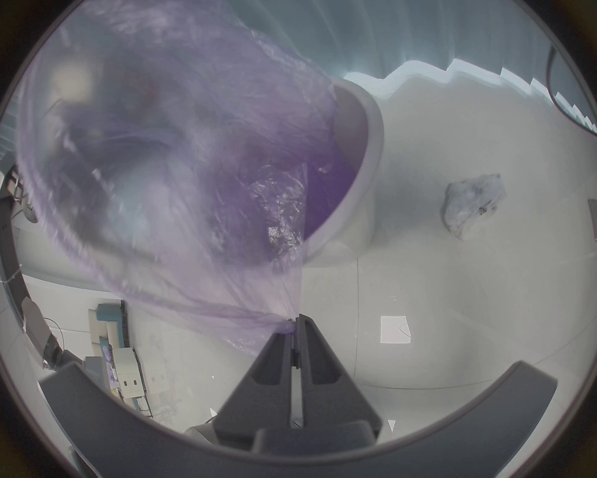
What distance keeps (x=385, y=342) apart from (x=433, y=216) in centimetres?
25.0

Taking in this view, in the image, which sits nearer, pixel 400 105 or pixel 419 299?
pixel 419 299

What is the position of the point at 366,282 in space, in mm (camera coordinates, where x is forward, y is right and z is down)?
(295, 133, 82)

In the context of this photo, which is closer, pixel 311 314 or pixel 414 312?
pixel 414 312

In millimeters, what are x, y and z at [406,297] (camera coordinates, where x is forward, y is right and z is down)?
(244, 192, 102)

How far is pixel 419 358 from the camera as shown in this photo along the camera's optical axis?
7.64 inches

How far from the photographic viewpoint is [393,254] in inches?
11.00

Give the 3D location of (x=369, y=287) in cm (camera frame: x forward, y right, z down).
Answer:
(28.9, 13.7, 9.1)

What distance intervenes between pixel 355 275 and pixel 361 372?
196 mm

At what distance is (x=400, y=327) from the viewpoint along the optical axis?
23.3 centimetres

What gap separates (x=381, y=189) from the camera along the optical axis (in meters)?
0.314

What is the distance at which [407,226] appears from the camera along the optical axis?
27.4 centimetres

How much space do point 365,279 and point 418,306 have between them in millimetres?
109

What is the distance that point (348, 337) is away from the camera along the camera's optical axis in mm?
278

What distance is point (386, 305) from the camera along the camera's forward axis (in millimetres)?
261

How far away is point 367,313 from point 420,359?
12.9 cm

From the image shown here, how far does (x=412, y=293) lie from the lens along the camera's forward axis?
240 mm

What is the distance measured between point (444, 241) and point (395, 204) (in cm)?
11.9

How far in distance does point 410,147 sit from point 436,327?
36.7 cm

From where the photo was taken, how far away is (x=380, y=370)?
0.754 ft

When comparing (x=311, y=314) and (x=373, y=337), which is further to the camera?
(x=311, y=314)
